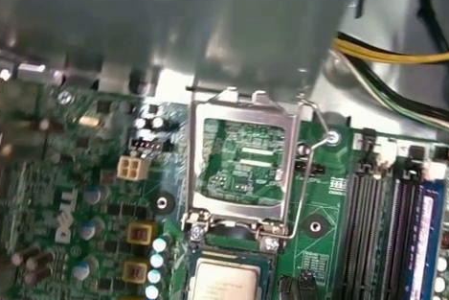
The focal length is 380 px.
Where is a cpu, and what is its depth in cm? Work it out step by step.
Pixel: (227, 288)
Endpoints: (189, 290), (260, 298)
Span in the image = √((260 - 189)² + (298 - 290)²) = 71 px
True span ≈ 3.4 cm
Distance from the camera = focal length · true span / span in the image = 380 · 3.4 / 71 = 18.2 cm
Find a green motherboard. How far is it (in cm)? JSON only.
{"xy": [329, 226], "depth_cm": 18.4}
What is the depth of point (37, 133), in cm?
18.0
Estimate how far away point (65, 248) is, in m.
0.19
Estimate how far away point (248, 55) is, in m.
0.11
